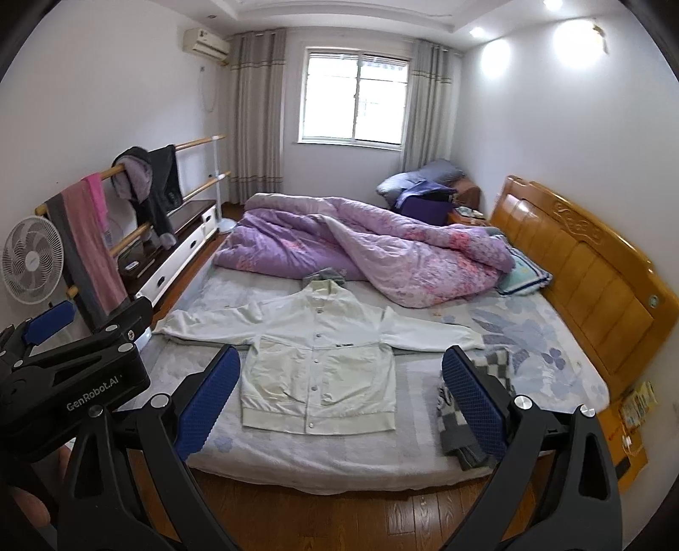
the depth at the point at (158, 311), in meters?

The point at (158, 311) sits about 1.594 meters away.

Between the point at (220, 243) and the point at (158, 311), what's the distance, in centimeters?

Around 110.6 centimeters.

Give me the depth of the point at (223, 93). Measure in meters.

2.538 meters or so.

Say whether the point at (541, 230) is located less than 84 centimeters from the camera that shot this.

no

